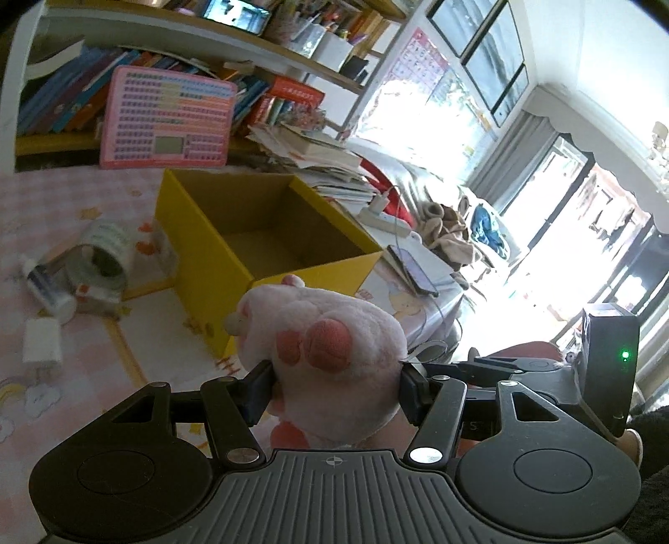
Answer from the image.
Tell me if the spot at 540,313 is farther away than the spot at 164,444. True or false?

True

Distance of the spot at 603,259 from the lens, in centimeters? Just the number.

293

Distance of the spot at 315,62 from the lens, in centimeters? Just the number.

64

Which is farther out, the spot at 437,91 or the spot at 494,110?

spot at 494,110

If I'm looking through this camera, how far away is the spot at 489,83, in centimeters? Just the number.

183

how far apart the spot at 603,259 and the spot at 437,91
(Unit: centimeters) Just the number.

326

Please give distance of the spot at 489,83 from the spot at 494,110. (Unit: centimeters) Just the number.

49

